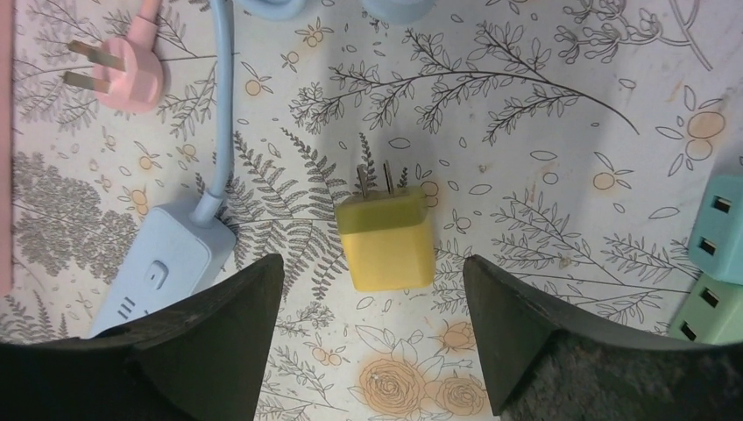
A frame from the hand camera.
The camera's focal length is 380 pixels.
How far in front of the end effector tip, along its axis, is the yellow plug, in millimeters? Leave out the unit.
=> 27
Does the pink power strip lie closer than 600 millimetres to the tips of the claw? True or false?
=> true
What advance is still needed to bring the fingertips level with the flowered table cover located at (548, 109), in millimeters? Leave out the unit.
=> 61
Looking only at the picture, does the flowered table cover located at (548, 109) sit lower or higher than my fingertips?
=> higher
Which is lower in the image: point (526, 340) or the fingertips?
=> point (526, 340)
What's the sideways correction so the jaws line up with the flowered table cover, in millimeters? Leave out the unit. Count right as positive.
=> +77
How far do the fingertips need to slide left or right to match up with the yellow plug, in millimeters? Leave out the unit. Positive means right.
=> +4
